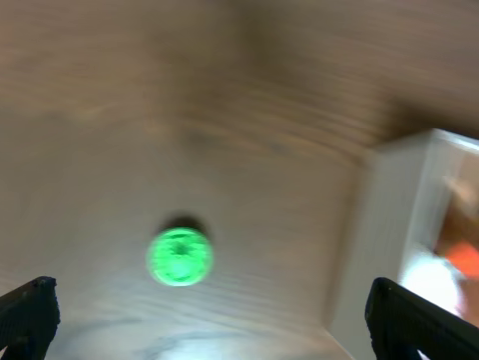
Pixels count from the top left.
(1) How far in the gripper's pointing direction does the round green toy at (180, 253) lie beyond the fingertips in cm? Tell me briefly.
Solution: Still 16.3 cm.
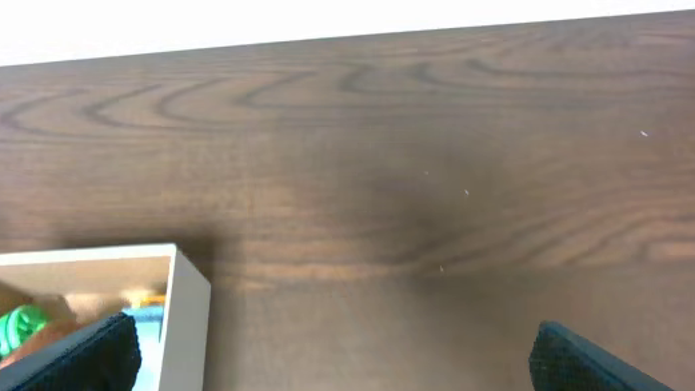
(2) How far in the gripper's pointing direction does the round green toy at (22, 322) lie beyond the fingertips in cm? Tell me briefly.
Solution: Still 20.6 cm.
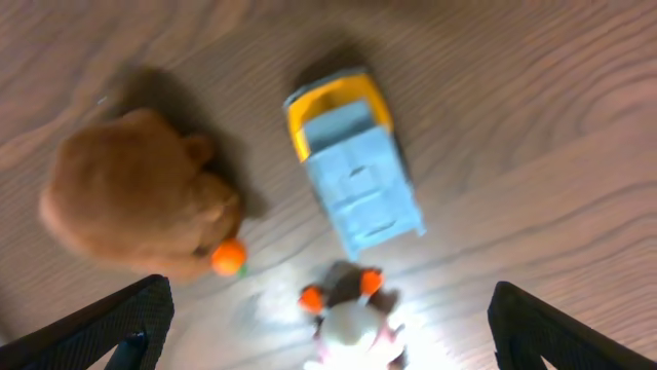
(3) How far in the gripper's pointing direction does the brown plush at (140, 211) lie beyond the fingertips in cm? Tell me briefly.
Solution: Still 8.8 cm.
